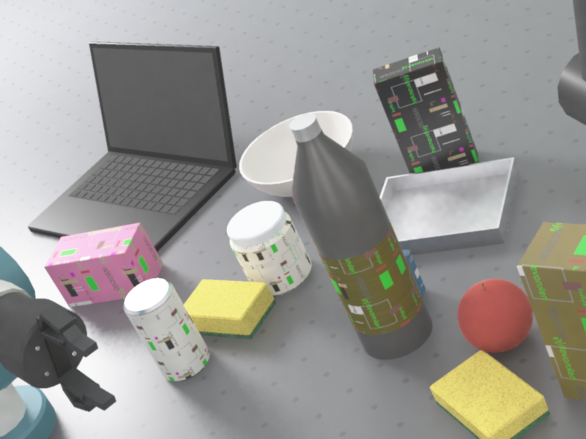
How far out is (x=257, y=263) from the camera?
160.7cm

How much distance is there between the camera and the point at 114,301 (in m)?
1.78

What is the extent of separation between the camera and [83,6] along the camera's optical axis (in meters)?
2.79

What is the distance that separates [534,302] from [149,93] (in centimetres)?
95.5

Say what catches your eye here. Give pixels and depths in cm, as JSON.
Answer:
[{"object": "sponge", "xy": [489, 399], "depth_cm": 130.7}]

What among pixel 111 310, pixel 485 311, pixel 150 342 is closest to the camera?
pixel 485 311

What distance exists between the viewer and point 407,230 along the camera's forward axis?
1644 millimetres

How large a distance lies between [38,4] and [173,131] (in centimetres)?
105.8

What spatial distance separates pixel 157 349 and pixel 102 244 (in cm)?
26.9

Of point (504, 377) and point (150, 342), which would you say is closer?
point (504, 377)

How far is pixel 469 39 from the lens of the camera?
6.566 ft

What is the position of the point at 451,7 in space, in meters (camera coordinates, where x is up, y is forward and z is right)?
(0.356, 2.112, 0.266)

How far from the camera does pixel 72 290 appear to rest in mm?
1790

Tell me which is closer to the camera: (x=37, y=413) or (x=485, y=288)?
(x=485, y=288)

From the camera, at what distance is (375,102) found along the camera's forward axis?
1.95 meters

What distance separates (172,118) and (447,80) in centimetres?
53.7

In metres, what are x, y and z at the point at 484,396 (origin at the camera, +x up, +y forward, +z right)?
(-0.185, 1.313, 0.200)

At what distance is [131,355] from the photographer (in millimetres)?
1662
